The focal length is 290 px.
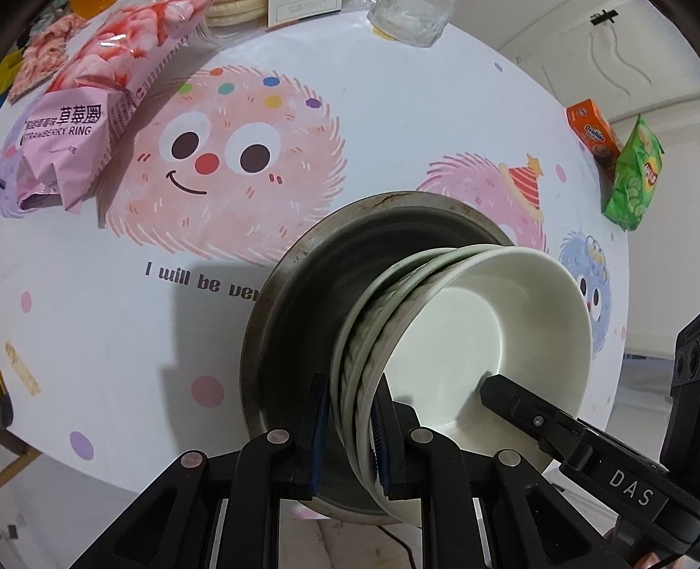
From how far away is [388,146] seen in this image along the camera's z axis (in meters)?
0.195

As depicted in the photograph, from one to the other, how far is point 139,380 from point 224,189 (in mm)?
132

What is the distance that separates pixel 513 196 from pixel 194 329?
28.3 cm

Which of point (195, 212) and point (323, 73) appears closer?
point (195, 212)

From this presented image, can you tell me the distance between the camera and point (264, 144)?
16.8 centimetres

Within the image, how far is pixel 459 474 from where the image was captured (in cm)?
5.7

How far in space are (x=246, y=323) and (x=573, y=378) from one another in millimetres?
185

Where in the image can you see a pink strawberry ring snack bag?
(97, 102)

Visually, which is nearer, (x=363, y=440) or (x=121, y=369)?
(x=363, y=440)

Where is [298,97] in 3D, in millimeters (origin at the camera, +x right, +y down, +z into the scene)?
(-37, -138, 177)

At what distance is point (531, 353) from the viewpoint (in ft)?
0.420

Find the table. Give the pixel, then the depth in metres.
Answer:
(395, 121), 0.198 metres

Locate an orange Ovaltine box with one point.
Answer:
(594, 131)

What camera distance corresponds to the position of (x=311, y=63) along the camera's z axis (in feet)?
0.594

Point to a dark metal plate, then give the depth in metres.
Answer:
(298, 315), 0.124 metres

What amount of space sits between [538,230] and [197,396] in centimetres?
32.4

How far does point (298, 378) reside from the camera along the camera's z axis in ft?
0.420

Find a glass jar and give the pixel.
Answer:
(410, 14)

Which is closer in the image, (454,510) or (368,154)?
(454,510)

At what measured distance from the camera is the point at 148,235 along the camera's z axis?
144mm

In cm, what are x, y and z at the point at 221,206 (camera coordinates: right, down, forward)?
(-7.8, -4.9, 15.9)

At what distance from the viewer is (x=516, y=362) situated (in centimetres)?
13.5
